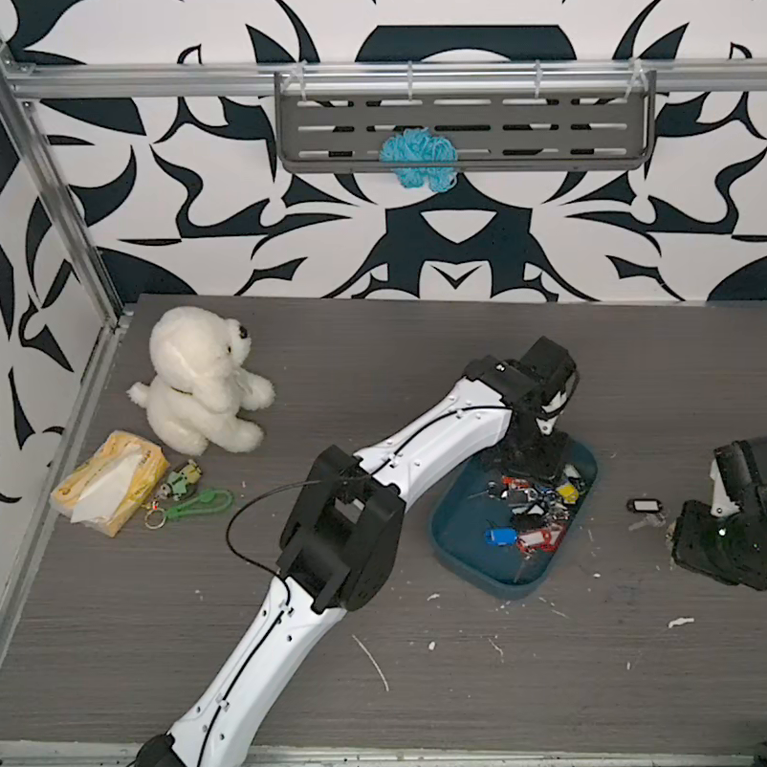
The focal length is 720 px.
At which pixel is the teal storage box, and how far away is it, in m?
(460, 523), 0.969 m
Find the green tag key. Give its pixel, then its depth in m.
(179, 495), 0.984 m
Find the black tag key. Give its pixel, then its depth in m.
(651, 511), 0.985 m
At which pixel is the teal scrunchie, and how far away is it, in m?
(419, 158), 0.923 m
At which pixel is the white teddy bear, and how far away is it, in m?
(203, 393), 0.923 m
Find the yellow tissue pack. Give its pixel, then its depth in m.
(118, 479), 0.966 m
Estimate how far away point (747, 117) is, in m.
1.012
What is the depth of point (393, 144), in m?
0.924
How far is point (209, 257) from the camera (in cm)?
118.4
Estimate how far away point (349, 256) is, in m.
1.189
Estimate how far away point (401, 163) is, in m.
0.925
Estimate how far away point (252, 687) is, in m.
0.643
